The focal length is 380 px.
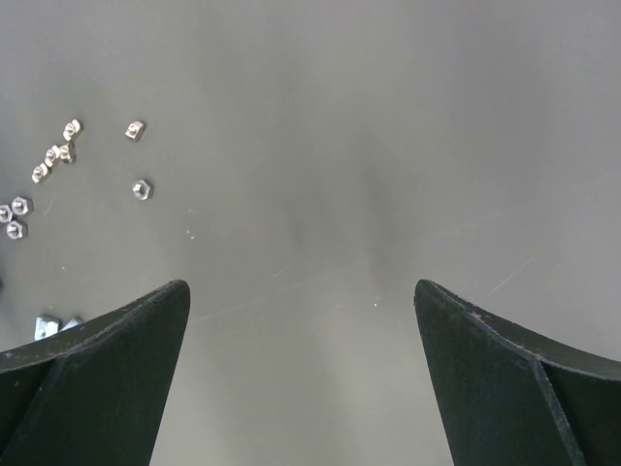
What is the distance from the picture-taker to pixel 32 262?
0.961ft

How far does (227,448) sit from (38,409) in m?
0.246

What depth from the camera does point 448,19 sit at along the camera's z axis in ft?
0.724

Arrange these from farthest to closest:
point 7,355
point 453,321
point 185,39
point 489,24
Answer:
point 185,39
point 489,24
point 453,321
point 7,355

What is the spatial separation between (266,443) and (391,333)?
0.124 metres

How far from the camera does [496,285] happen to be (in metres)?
0.232

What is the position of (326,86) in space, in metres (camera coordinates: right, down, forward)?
(0.010, -0.094, 0.238)

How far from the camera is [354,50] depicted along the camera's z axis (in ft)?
0.762

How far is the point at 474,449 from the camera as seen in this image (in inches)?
3.76

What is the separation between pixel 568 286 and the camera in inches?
8.85

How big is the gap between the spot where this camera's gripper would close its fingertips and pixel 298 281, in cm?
10.7

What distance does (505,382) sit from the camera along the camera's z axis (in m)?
0.080

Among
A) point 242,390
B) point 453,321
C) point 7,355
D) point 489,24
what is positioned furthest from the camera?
point 242,390

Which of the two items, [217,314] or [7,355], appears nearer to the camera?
[7,355]

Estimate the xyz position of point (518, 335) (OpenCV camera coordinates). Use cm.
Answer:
(4.9, 2.3, 8.9)

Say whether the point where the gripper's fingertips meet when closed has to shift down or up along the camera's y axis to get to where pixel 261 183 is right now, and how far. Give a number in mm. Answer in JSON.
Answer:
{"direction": "up", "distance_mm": 55}

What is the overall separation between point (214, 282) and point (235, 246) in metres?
0.031

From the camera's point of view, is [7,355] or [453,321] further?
[453,321]

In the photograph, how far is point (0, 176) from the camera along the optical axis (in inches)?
11.39

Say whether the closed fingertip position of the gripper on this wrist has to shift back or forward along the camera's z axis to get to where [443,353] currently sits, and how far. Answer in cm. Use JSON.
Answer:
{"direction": "back", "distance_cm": 3.1}

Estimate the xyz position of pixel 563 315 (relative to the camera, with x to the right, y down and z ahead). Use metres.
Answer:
(0.153, 0.048, 0.227)

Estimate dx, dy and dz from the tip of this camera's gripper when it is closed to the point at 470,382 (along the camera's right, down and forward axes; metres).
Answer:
(0.045, 0.018, -0.051)

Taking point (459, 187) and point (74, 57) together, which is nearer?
point (459, 187)

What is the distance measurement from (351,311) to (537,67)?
0.596ft

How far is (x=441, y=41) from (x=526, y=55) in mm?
48

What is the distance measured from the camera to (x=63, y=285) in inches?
11.41

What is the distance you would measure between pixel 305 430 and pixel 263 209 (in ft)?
0.518
